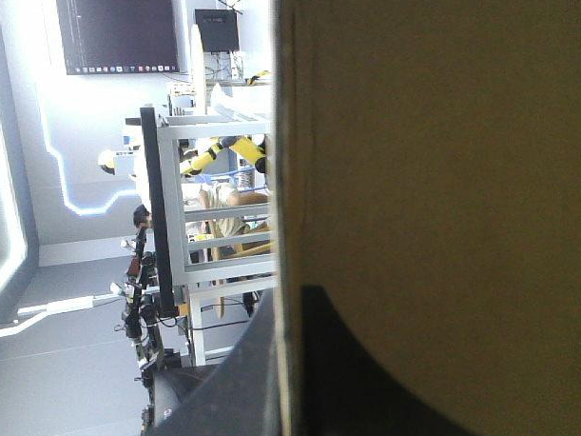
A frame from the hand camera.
which is nearer, the point at (170, 256) or the point at (71, 383)
A. the point at (71, 383)
B. the point at (170, 256)
B. the point at (170, 256)
which is nearer, the point at (133, 10) or the point at (161, 375)
A. the point at (133, 10)
B. the point at (161, 375)
B. the point at (161, 375)
which is nearer, the point at (36, 81) or the point at (21, 360)
A. the point at (36, 81)
B. the point at (21, 360)
B. the point at (21, 360)
the depth at the point at (77, 228)?
A. 1.43 m
B. 5.80 m
C. 2.88 m
D. 11.71 m
B. 5.80 m
What distance is there between the point at (133, 10) and the point at (21, 360)?
A. 3.81 m
B. 2.14 m
C. 12.14 m
D. 6.80 m
A. 3.81 m
